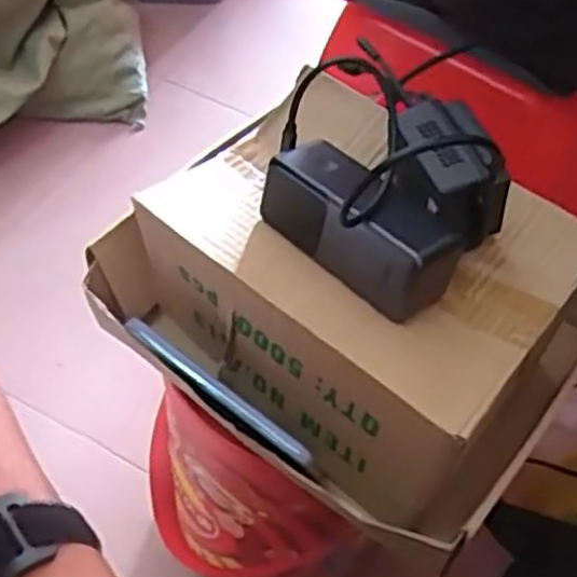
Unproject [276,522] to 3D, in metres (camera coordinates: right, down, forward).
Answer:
(-0.010, 0.196, 0.702)

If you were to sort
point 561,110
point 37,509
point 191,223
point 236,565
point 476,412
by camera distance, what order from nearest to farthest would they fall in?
point 37,509 → point 476,412 → point 191,223 → point 561,110 → point 236,565

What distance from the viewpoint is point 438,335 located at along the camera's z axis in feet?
1.666

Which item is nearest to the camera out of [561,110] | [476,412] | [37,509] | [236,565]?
[37,509]

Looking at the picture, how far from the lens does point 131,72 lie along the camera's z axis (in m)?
1.220

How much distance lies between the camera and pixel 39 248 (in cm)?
120.6

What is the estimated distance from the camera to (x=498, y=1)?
2.155 ft

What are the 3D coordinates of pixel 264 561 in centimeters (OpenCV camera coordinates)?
(-2.2, 24.8, 76.4)

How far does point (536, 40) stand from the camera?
66.7cm

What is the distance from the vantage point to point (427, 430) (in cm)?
47.8

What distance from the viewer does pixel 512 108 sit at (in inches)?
28.34

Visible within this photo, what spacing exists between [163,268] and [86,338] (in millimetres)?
643

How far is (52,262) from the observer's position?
120.6cm

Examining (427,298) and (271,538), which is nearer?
(427,298)

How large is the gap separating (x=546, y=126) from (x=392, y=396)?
361mm

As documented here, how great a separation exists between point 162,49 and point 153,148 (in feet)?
0.627

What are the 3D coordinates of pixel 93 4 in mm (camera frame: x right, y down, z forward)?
(-283, -411, 1178)

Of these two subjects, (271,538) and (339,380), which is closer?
(339,380)

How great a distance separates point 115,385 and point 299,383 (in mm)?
681

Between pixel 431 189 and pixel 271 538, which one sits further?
pixel 271 538

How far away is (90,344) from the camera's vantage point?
3.881 ft

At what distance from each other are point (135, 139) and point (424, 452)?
0.866 m

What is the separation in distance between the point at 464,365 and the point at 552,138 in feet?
1.071
